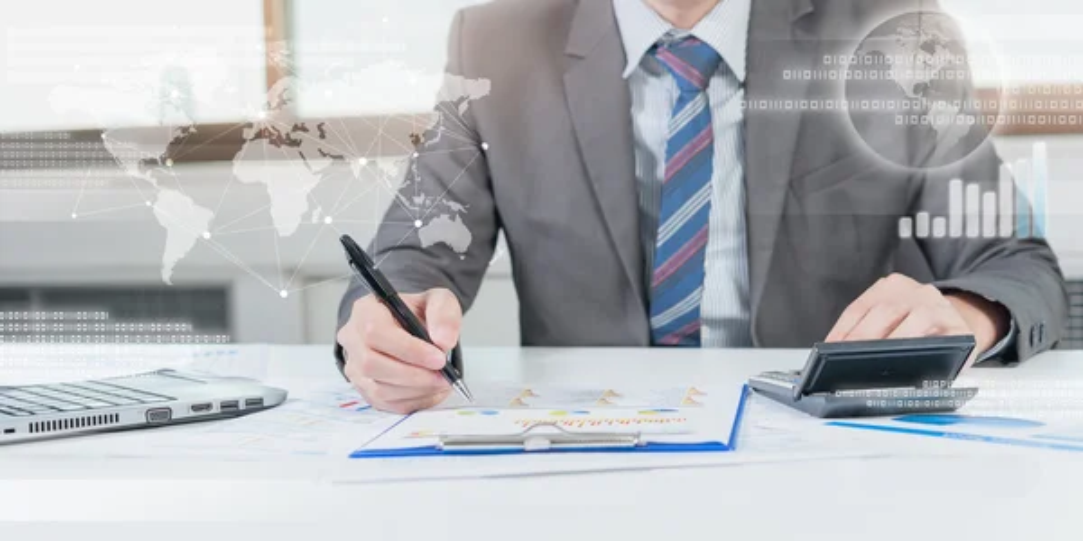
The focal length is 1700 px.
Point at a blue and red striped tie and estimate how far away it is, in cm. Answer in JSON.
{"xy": [683, 199], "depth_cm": 160.6}
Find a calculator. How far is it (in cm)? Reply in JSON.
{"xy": [874, 377], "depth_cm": 111.5}
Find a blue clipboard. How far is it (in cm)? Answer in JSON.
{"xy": [564, 444], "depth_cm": 100.7}
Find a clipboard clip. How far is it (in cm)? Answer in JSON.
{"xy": [540, 440], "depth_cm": 100.9}
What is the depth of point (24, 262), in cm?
169.0
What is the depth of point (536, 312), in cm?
170.9
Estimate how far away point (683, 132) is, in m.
1.611
